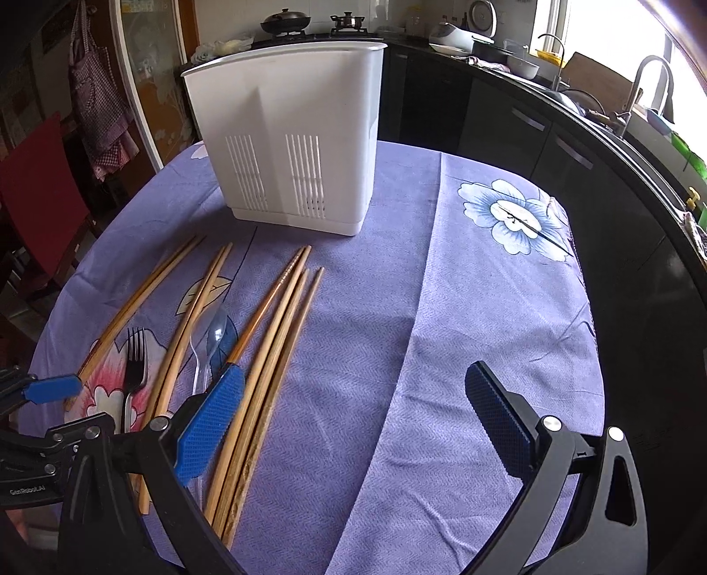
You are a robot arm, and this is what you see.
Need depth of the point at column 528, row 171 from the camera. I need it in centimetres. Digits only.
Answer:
61.5
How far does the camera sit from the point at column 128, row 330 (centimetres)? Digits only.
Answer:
18.2
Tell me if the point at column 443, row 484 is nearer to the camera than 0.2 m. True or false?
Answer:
True
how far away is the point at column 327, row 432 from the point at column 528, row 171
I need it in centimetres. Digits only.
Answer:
82.9
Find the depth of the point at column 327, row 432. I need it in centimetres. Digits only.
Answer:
14.9
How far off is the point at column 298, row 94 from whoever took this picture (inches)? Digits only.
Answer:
5.2
